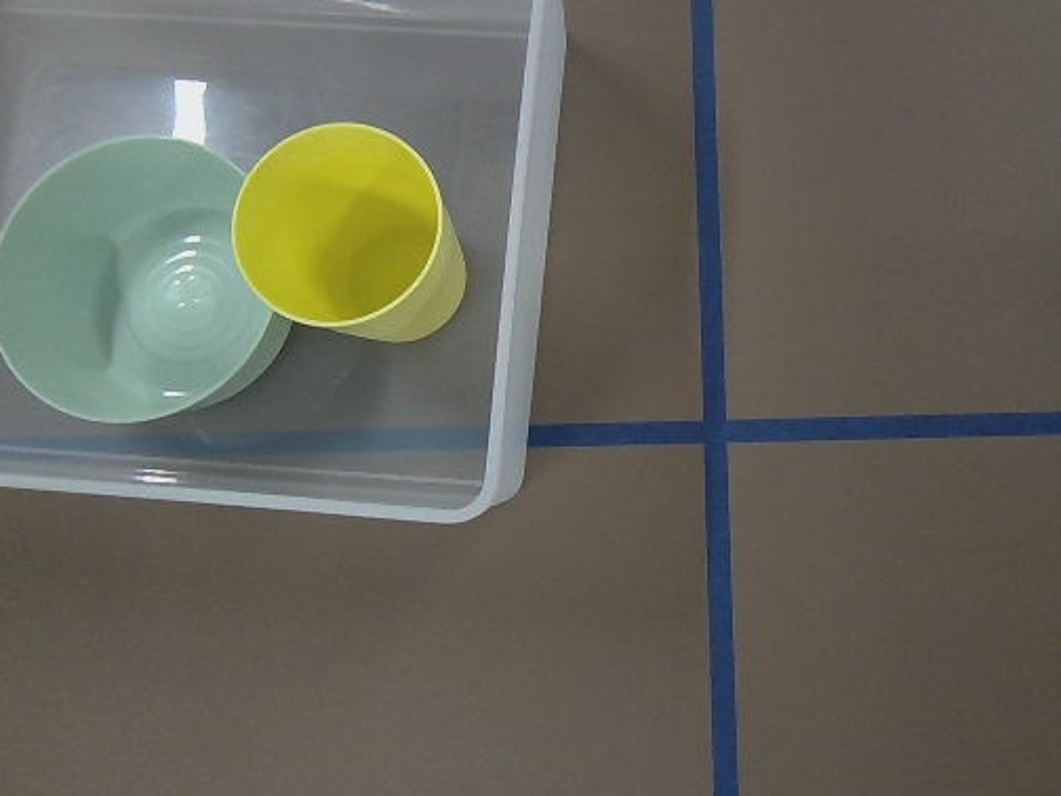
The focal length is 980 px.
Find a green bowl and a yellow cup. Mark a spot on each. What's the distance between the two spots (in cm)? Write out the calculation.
Green bowl: pixel (129, 319), depth ≈ 43.6 cm
Yellow cup: pixel (344, 234), depth ≈ 42.2 cm
Gap in the image plane ≈ 10.7 cm
Depth gap = 43.6 − 42.2 = 1.4 cm
Total distance = √(gap in the image plane² + depth gap²) = √(10.7² + 1.4²) = 10.8 cm
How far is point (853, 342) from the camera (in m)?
0.427
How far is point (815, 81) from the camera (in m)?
0.447
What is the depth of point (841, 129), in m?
0.443
